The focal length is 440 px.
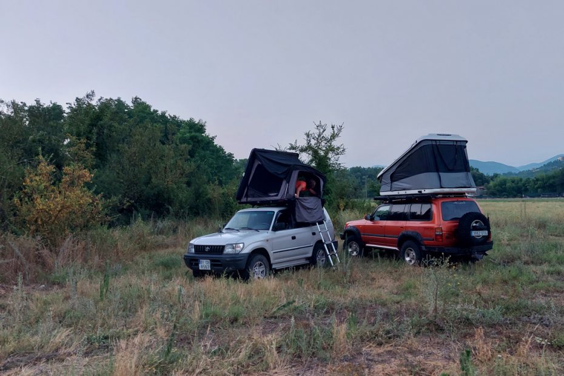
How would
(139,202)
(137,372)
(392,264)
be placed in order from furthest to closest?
(139,202)
(392,264)
(137,372)

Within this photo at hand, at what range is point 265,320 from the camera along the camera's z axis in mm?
6398

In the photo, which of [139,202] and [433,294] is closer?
[433,294]

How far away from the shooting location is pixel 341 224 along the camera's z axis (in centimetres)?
1948

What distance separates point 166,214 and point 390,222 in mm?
11350

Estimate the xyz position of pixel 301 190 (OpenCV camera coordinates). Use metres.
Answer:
(0.51, 0.07, 11.62)

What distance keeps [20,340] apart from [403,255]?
853 cm

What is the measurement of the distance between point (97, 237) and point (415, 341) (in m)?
9.39

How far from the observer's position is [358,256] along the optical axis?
1297 cm

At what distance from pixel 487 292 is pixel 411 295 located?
1.34 m

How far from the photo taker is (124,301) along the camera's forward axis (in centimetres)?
709

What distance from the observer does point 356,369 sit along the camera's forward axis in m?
4.52

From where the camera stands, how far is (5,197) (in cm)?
1159

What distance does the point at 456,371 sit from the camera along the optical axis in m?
4.29

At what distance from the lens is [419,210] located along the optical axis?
1093cm

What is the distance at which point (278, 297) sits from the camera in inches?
288

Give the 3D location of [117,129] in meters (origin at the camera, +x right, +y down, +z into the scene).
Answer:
(-7.69, -2.74, 20.55)

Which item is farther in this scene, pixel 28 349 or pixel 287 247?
pixel 287 247

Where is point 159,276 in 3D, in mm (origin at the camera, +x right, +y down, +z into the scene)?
(-2695, 1946, 9672)

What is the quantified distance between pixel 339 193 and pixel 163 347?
1847cm

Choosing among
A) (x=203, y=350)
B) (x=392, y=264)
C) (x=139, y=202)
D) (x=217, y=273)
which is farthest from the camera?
(x=139, y=202)

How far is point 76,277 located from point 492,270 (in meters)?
8.71

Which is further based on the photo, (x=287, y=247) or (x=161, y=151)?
(x=161, y=151)
